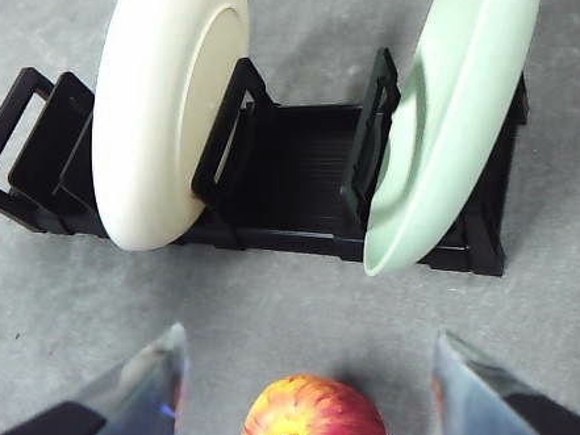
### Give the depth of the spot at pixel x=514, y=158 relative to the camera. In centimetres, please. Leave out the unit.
36

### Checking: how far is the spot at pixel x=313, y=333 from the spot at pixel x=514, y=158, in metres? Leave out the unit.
0.17

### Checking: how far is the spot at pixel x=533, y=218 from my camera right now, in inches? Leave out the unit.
13

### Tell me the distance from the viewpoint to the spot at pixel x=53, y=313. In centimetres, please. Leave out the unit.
47

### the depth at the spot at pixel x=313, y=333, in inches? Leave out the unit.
14

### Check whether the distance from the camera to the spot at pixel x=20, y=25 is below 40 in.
yep

